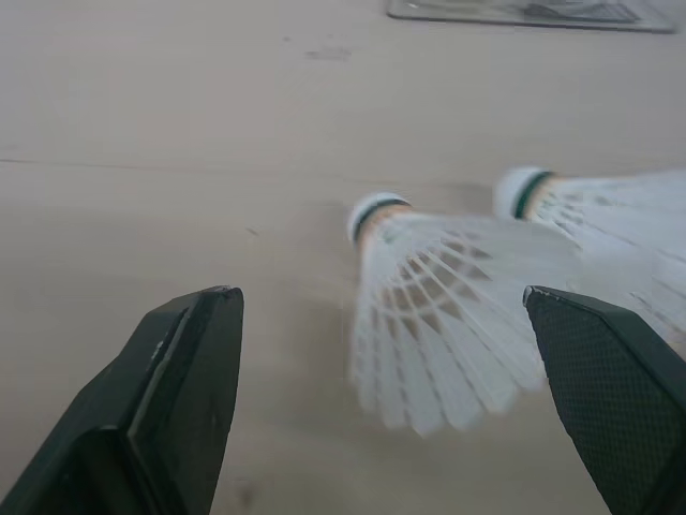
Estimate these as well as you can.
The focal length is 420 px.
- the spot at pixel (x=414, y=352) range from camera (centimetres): 14
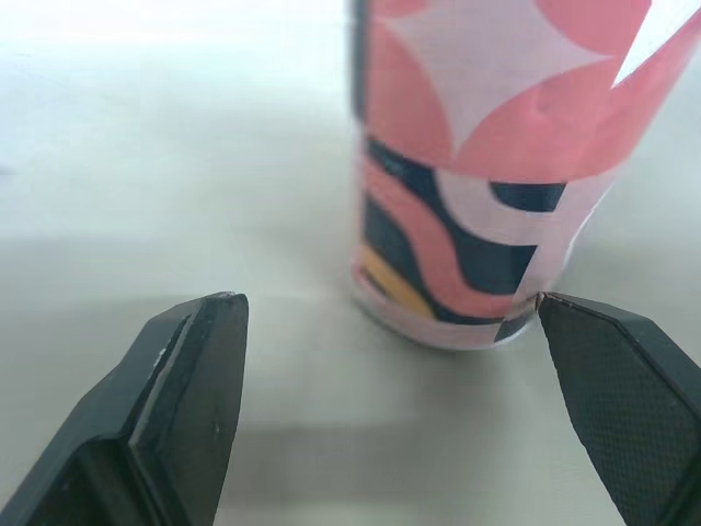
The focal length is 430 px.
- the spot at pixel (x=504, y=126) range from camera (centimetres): 7
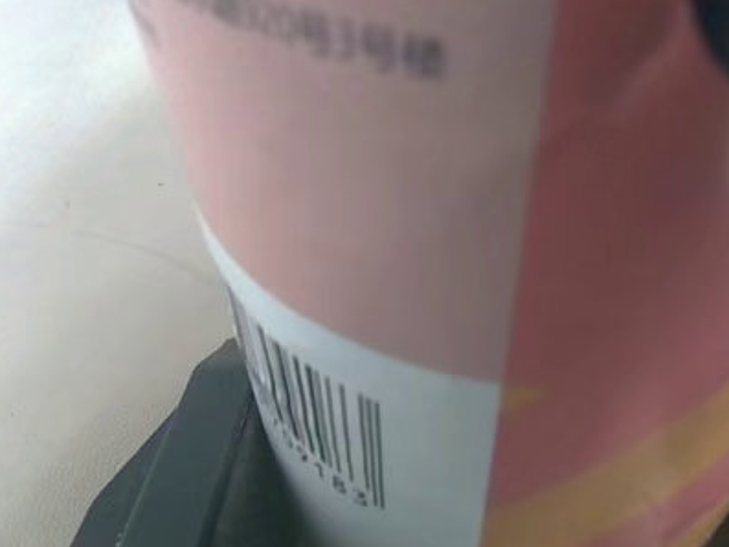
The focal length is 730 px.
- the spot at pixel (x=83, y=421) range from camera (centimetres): 10
